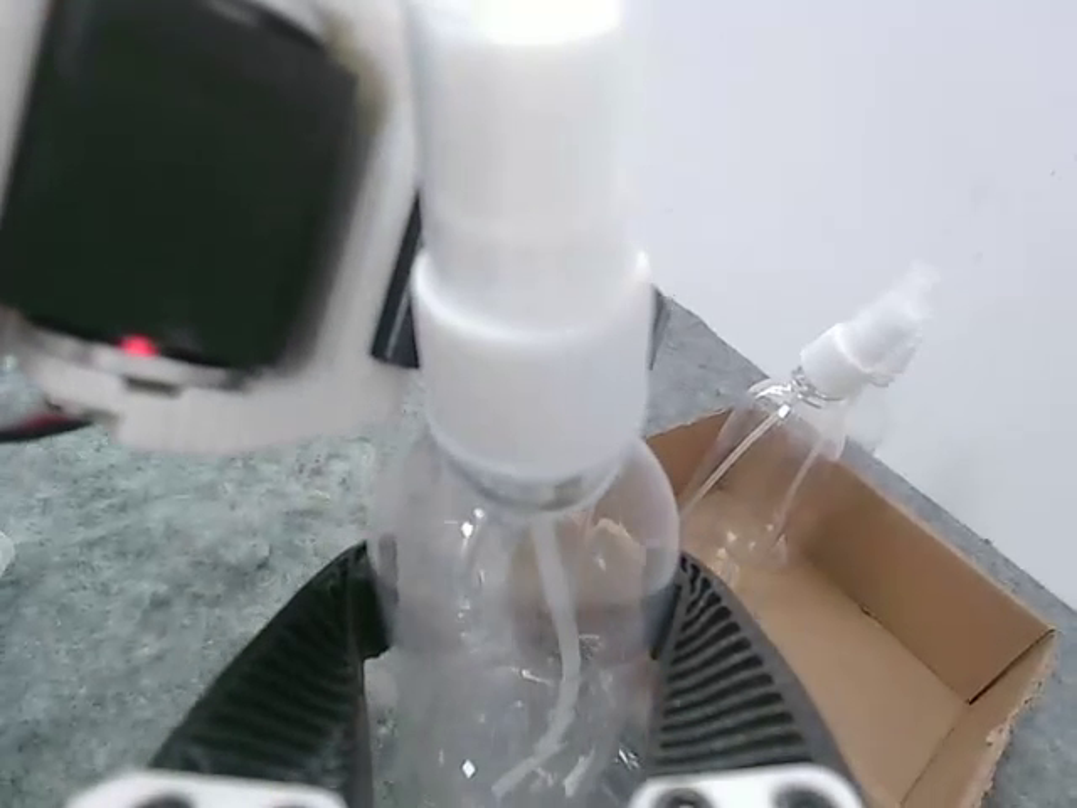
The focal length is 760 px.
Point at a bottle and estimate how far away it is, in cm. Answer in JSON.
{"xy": [753, 500], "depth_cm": 29.9}
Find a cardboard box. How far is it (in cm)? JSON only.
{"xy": [917, 657], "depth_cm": 34.1}
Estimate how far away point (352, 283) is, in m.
0.077
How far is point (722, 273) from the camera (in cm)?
54.6
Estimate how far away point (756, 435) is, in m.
0.293
